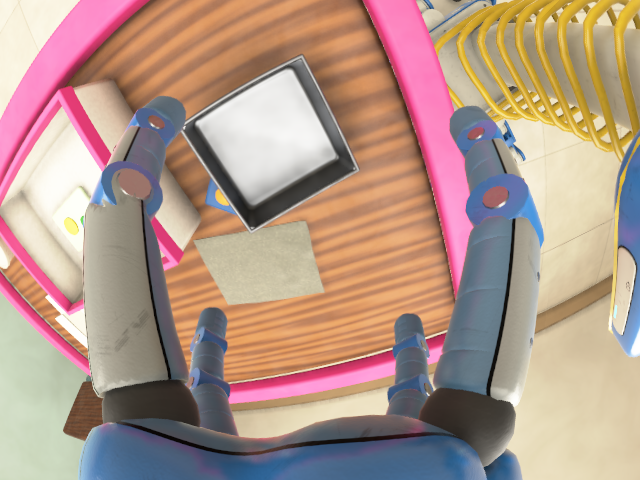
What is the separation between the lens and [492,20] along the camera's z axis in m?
0.405

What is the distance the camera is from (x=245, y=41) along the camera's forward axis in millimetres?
237

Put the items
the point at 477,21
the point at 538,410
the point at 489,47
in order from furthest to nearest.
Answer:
the point at 538,410
the point at 489,47
the point at 477,21

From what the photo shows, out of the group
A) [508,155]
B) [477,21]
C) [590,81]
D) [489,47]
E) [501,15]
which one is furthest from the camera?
[489,47]

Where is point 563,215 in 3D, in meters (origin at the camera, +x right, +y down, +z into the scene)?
(1.275, -0.128, 1.164)

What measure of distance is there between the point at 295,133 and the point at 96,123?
20.5 centimetres

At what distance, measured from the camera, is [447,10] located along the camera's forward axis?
71.1cm

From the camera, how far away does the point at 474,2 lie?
1.643 feet

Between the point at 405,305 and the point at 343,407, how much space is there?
175.2 cm

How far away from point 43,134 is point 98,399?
5.249 feet

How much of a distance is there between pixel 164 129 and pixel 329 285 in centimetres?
36.0

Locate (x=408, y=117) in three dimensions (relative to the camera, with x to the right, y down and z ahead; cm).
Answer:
(9.4, -13.1, 28.5)

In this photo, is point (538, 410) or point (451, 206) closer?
point (451, 206)

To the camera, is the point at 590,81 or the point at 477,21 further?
the point at 477,21

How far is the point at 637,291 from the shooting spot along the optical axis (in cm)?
13.7

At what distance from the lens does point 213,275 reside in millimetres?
410

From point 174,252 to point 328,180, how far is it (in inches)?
6.87

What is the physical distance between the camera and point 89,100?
0.670 ft

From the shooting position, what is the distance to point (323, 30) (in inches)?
9.17

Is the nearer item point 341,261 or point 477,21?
point 341,261

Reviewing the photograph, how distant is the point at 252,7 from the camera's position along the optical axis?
0.217 meters

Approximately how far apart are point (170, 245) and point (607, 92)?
62.6 cm

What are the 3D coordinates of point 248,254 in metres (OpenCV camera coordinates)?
(-0.096, 0.020, 0.388)
